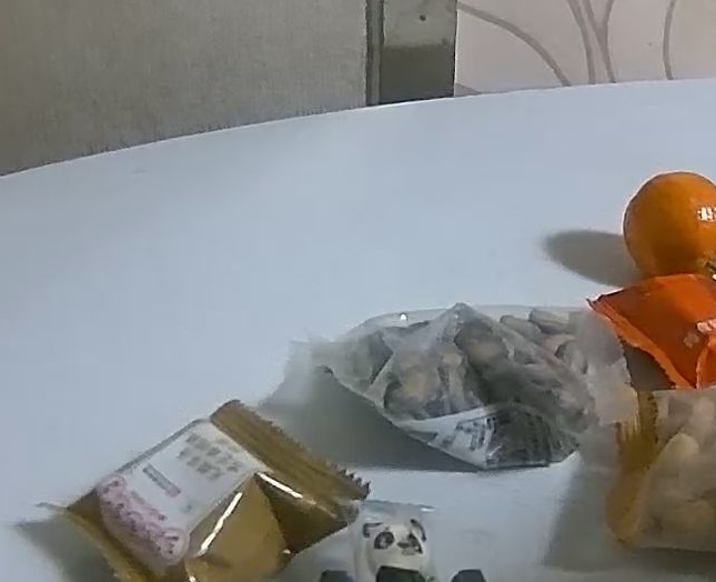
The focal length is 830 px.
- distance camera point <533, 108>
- 47.1 centimetres
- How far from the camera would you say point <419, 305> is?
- 29.6 centimetres
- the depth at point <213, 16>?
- 48.6 centimetres
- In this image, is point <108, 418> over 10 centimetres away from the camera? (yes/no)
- Yes
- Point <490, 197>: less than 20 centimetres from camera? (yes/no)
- No
